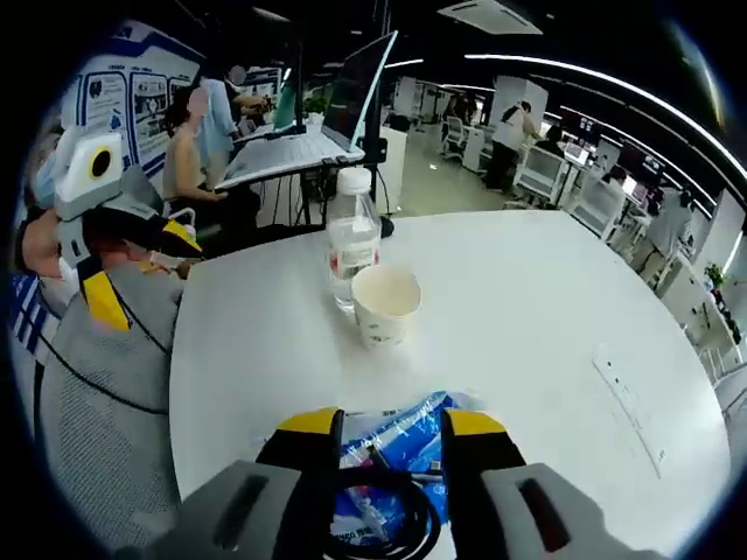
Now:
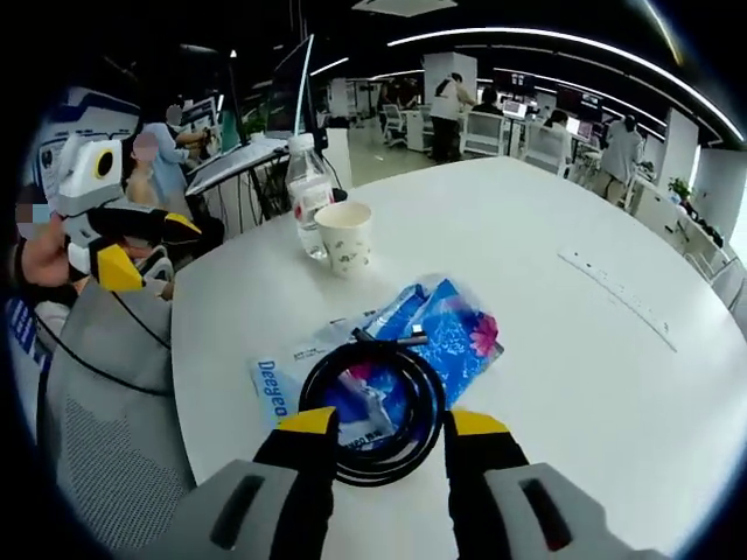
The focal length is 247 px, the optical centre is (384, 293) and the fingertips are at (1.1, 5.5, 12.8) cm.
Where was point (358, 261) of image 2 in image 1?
[390, 343]
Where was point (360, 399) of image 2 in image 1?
[359, 507]
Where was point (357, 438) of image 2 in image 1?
[348, 531]
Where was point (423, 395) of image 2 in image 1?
[421, 520]
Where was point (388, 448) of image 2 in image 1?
[376, 548]
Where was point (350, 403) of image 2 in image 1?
[349, 503]
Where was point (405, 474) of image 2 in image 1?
out of view
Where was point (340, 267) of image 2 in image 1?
[368, 341]
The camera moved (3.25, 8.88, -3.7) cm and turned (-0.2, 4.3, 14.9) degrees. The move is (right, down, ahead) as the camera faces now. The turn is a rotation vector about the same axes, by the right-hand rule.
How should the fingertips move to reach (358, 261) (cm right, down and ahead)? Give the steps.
In image 1: (390, 343)
Lens distortion: small
With the camera's turn undone = (390, 343) rotated by (0.2, -4.3, -14.9) degrees = (384, 341)
Disparity in y = 341 - 261 = 80 px
Pixels from centre = 341 - 293 = 48 px
Depth = (focal length · move down - pixels from centre · move ahead) / disparity = (247 · 8.88 - 48 · (-3.7)) / 80 = (2193.36 - (-177.6)) / 80 = 2370.96 / 80 = 29.6 cm
Right of the camera = (x - centre x) · depth / focal length = (358 - 384) · 29.6 / 247 = -3.1 cm
Down from the camera = (y - centre y) · depth / focal length = (261 - 293) · 29.6 / 247 = -3.8 cm
From the fingertips = (right, down, depth) - fingertips = (-3.1, -3.8, 29.6) - (1.1, 5.5, 12.8) = (-4.2, -9.3, 16.8) cm
Would closing now pinch that exact spot? no
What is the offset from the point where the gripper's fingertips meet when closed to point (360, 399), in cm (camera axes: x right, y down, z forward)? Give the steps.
In image 1: (359, 507)
Lens distortion: too large to triangulate
Estimated depth ≈ 18.0 cm
Right of the camera ≈ -1.9 cm
Down from the camera ≈ 8.3 cm
From the fingertips = (right, down, depth) - fingertips = (-1.9, 8.3, 18.0) - (1.1, 5.5, 12.8) = (-3.0, 2.8, 5.2) cm
Would closing now pinch that exact spot? no
